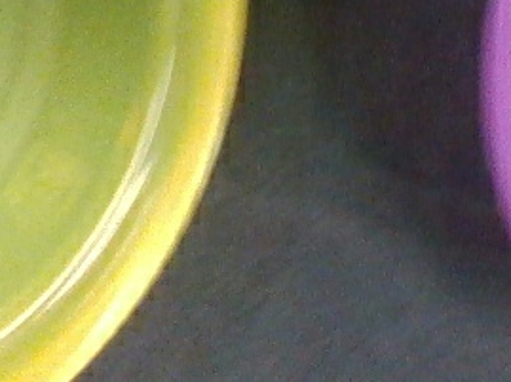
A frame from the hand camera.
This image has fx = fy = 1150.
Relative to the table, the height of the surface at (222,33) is 2.2 cm.
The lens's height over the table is 22.0 cm.
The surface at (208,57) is 1.9 cm above the table.
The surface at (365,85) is 0.0 cm above the table.
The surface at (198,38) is 1.8 cm above the table.
